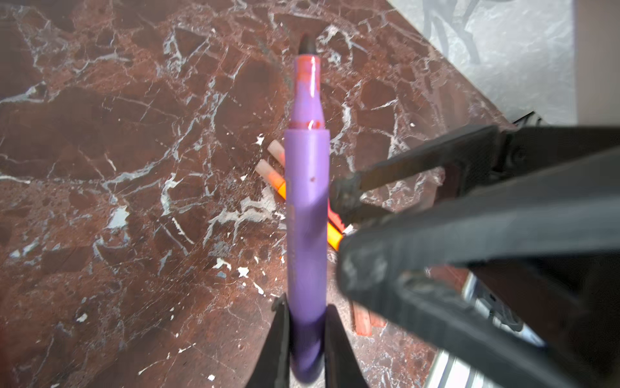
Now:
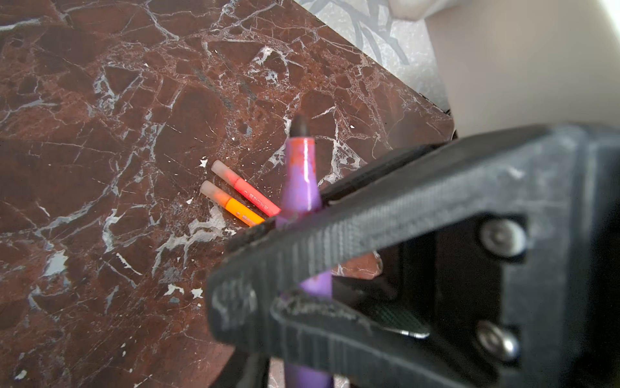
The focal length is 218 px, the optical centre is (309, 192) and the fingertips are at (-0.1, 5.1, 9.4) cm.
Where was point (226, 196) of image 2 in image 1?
[281, 178]
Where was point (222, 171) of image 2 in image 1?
[278, 151]
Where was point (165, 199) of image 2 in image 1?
[221, 172]
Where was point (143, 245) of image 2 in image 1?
[197, 214]
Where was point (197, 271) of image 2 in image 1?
[245, 249]
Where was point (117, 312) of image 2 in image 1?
[168, 276]
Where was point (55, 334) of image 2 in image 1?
[113, 285]
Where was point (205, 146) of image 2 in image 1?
[262, 124]
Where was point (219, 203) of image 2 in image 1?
[272, 184]
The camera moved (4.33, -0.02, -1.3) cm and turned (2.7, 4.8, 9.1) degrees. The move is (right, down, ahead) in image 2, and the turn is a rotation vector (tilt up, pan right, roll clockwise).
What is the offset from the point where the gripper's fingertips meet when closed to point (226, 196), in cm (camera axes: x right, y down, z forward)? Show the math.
Match in image 1: (281, 178)
Lens distortion: small
Corrected for the turn = (281, 178) rotated by (-2.7, -4.8, -9.1) degrees = (261, 194)
Disparity in x = 261 - 226 = 35 px
Pixels from centre = 261 - 309 = -48 px
Depth = (focal length · move right - pixels from centre · move ahead) / disparity = (218 · 4.33 - (-48) · (-1.3)) / 35 = (943.94 - 62.4) / 35 = 881.54 / 35 = 25.2 cm
Right of the camera = (x - centre x) · depth / focal length = (226 - 309) · 25.2 / 218 = -9.6 cm
Down from the camera = (y - centre y) · depth / focal length = (196 - 192) · 25.2 / 218 = 0.5 cm
Offset = (right, down, depth) - fingertips = (-9.6, 0.5, 25.2) - (-0.1, 5.1, 9.4) = (-9.5, -4.6, 15.8) cm
Between the fingers? no
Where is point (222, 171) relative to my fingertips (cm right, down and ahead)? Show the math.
Match in image 1: (278, 151)
Lens distortion: small
Corrected for the turn = (278, 151) rotated by (-2.7, -4.8, -9.1) degrees = (254, 168)
Disparity in x = 254 - 222 = 32 px
Pixels from centre = 254 - 309 = -55 px
Depth = (focal length · move right - pixels from centre · move ahead) / disparity = (218 · 4.33 - (-55) · (-1.3)) / 32 = (943.94 - 71.5) / 32 = 872.44 / 32 = 27.3 cm
Right of the camera = (x - centre x) · depth / focal length = (222 - 309) · 27.3 / 218 = -10.9 cm
Down from the camera = (y - centre y) · depth / focal length = (171 - 192) · 27.3 / 218 = -2.6 cm
Offset = (right, down, depth) - fingertips = (-10.9, -2.6, 27.3) - (-0.1, 5.1, 9.4) = (-10.8, -7.7, 17.9) cm
Between the fingers? no
